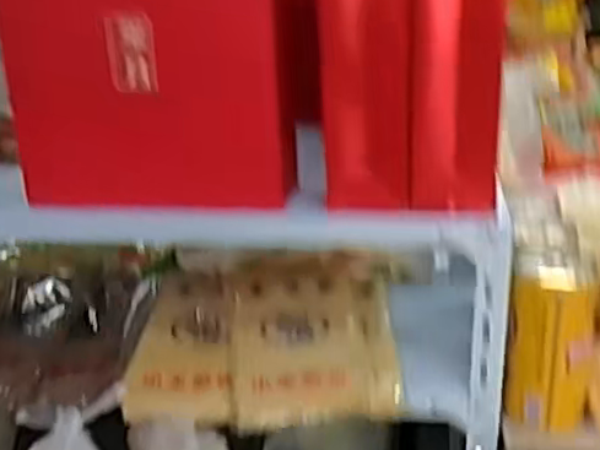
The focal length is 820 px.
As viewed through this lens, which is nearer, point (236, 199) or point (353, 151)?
point (353, 151)

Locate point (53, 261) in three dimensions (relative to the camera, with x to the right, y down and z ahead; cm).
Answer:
(-36.9, 5.5, 122.6)

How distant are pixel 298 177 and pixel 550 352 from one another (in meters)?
0.325

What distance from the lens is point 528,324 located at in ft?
2.748

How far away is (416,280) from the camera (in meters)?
1.134

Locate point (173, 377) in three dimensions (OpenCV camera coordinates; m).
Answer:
(-0.142, 0.171, 0.924)

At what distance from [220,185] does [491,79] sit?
0.331 metres

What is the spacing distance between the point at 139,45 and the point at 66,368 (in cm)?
37.8

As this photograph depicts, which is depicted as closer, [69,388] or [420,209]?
[420,209]

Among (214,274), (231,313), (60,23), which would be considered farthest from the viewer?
(214,274)

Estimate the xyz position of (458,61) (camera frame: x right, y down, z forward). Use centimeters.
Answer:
(15.1, -15.6, 77.7)

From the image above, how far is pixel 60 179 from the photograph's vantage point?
0.915 m

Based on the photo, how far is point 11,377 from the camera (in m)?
0.915

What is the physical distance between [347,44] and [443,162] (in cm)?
15.0

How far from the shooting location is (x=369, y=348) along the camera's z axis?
3.097 feet

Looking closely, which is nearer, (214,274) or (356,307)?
(356,307)

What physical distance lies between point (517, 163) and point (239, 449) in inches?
20.75

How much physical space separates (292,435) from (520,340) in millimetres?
623

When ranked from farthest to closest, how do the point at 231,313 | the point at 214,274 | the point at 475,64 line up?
the point at 214,274, the point at 231,313, the point at 475,64

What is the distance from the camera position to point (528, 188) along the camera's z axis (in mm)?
1000

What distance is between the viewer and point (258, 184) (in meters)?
0.930

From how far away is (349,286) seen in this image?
1074mm

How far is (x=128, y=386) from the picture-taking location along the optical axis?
90.0cm
